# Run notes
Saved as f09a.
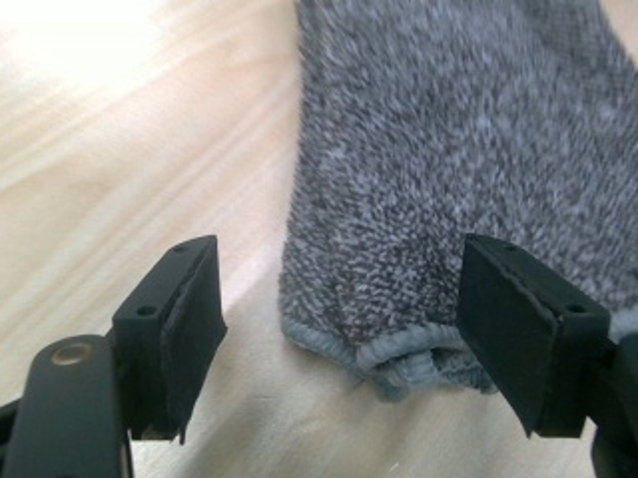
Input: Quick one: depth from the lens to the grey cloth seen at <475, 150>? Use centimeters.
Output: ~12.6 cm
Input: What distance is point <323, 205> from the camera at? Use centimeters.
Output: ~11.3 cm
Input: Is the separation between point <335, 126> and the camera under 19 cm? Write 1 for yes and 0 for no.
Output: 1
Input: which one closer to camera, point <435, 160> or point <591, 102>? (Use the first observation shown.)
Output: Point <435, 160>
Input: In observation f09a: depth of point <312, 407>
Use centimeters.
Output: ~11.2 cm
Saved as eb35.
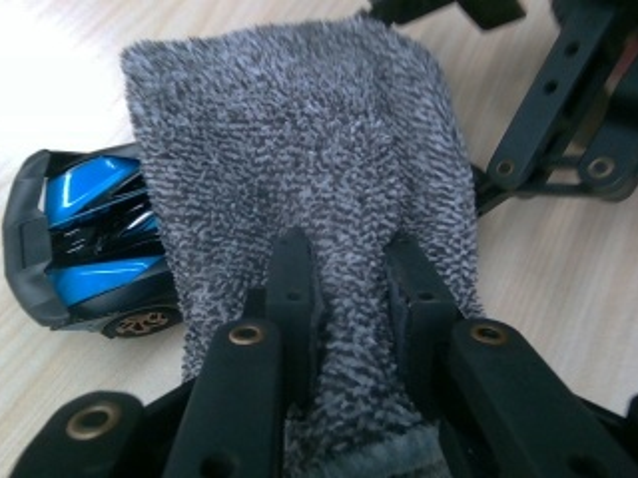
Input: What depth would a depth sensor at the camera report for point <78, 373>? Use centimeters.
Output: ~14.5 cm
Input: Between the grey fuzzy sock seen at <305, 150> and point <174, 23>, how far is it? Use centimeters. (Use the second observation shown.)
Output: ~15.8 cm
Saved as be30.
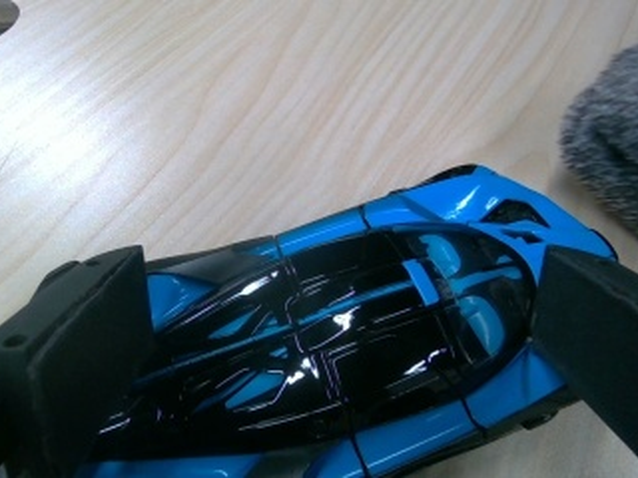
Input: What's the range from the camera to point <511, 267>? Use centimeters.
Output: ~10.9 cm
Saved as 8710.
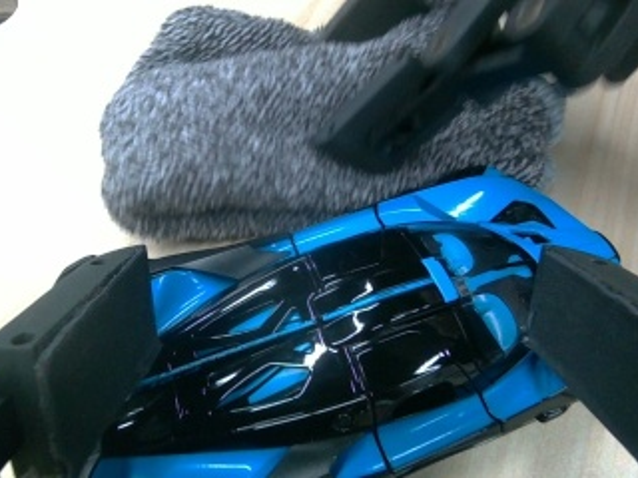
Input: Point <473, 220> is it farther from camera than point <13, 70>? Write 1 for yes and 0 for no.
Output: 0
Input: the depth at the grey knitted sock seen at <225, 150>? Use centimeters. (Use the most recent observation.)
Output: ~12.7 cm
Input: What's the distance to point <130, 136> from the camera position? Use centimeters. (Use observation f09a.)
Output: ~14.4 cm
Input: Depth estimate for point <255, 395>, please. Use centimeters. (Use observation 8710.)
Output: ~8.7 cm
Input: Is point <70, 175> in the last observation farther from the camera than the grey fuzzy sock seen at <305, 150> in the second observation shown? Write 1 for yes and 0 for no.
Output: 1
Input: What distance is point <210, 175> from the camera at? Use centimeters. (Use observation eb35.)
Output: ~11.5 cm
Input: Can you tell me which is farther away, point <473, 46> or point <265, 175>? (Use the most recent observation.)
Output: Point <265, 175>
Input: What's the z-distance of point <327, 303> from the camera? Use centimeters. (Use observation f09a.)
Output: ~10.1 cm
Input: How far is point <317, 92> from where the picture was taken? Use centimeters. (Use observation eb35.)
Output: ~13.1 cm
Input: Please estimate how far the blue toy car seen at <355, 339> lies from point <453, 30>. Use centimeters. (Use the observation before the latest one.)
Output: ~17.8 cm
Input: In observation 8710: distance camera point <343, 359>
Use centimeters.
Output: ~9.0 cm
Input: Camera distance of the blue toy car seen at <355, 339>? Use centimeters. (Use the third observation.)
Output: ~8.8 cm
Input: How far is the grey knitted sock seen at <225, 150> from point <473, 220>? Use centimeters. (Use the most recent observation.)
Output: ~7.2 cm
